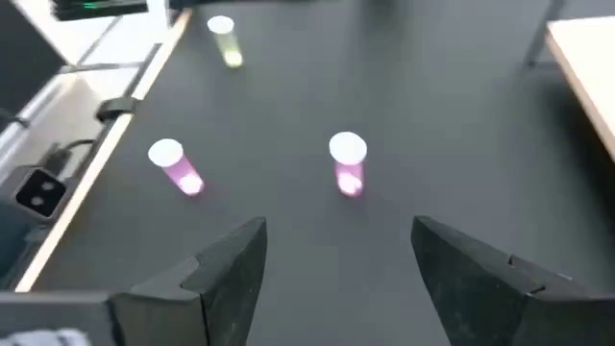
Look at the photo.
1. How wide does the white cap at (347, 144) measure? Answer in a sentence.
To fit around the white cap at (347, 144), the fingers should spread 3.0 cm.
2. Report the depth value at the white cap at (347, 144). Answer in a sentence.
The depth of the white cap at (347, 144) is 25.3 cm.
